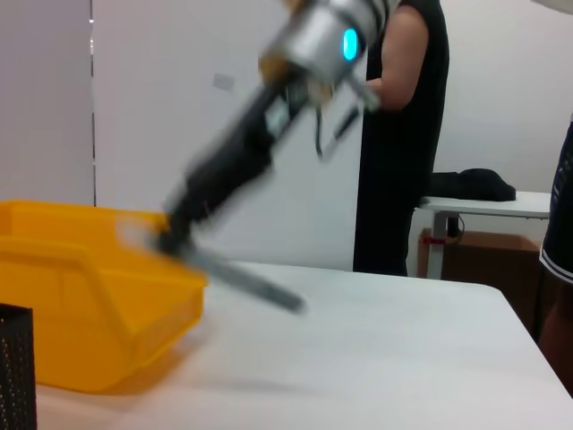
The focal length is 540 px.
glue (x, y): Not in view
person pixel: (398, 134)
